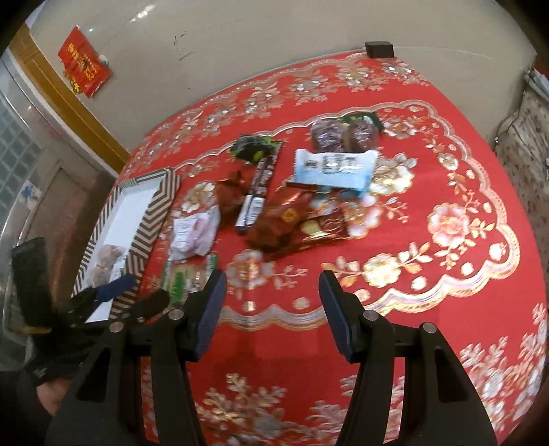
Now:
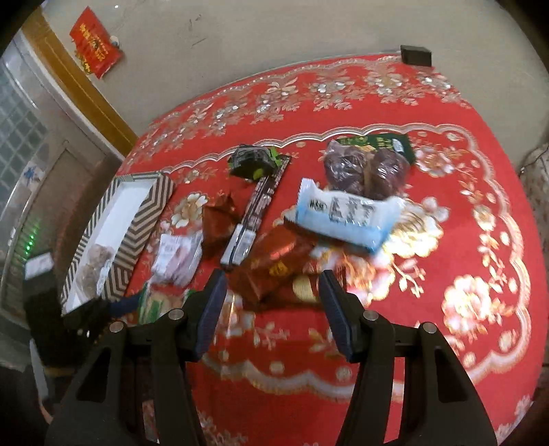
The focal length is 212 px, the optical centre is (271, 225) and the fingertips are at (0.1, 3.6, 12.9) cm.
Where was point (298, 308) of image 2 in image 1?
[311, 247]
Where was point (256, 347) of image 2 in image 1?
[278, 290]
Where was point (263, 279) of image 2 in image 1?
[279, 222]
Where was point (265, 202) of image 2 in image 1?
[268, 175]
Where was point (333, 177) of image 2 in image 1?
[319, 145]
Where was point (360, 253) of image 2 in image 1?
[350, 198]
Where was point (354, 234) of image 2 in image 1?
[343, 180]
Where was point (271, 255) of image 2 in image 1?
[282, 204]
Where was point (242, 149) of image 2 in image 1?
[243, 137]
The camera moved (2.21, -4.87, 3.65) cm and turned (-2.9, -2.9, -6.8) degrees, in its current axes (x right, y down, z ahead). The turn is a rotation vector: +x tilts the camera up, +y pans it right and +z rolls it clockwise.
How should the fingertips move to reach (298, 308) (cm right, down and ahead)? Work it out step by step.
Match in image 1: (311, 247)
Lens distortion: too large to triangulate
Estimated depth ≈ 15.5 cm
Right of the camera ≈ 2.1 cm
Down from the camera ≈ 6.4 cm
From the fingertips = (right, down, depth) - fingertips = (2.1, 6.4, 15.5) - (0.1, 3.6, 12.9) = (2.0, 2.8, 2.6) cm
Would the fingertips close on that exact spot? no
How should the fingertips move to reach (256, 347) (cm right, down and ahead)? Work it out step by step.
Match in image 1: (278, 290)
Lens distortion: too large to triangulate
Estimated depth ≈ 15.1 cm
Right of the camera ≈ -1.3 cm
Down from the camera ≈ 9.8 cm
From the fingertips = (right, down, depth) - fingertips = (-1.3, 9.8, 15.1) - (0.1, 3.6, 12.9) = (-1.4, 6.2, 2.2) cm
Would the fingertips close on that exact spot? no
